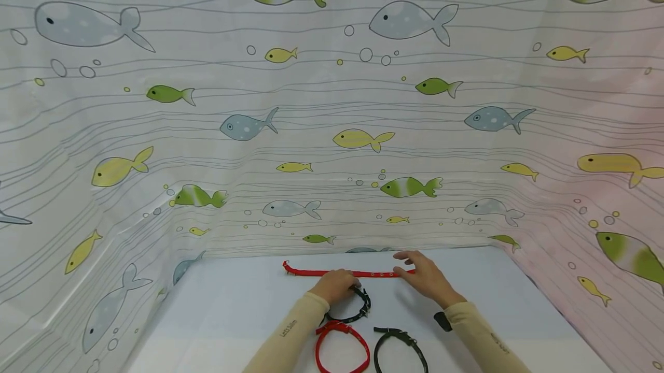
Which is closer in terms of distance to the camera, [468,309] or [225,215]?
[468,309]

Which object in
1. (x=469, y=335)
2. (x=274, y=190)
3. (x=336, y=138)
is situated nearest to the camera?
(x=469, y=335)

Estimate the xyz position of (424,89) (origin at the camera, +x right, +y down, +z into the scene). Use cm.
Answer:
(19.1, -23.6, 53.3)

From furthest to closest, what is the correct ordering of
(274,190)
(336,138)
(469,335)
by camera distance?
(274,190), (336,138), (469,335)

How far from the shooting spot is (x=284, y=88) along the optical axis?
0.503m

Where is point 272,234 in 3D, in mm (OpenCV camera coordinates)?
(-196, 165, 743)

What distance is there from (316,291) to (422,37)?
638mm

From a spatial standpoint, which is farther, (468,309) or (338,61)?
(338,61)

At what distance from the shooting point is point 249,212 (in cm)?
69.2

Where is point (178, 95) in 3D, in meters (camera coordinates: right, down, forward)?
(-0.327, -0.211, 0.503)

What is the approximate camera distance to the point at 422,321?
583mm

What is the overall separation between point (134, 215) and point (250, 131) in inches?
12.30

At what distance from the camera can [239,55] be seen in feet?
1.495

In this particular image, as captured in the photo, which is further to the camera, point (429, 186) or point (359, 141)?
point (429, 186)

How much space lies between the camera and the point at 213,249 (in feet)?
2.478

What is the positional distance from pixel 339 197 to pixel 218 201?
0.318 meters

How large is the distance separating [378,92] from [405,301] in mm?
578

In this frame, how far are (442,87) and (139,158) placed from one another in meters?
0.676

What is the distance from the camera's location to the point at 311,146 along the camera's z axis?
0.593 meters

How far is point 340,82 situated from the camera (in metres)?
0.519

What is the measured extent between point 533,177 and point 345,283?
0.551 metres

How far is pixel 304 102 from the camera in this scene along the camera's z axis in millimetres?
535

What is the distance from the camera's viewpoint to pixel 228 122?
1.728 feet
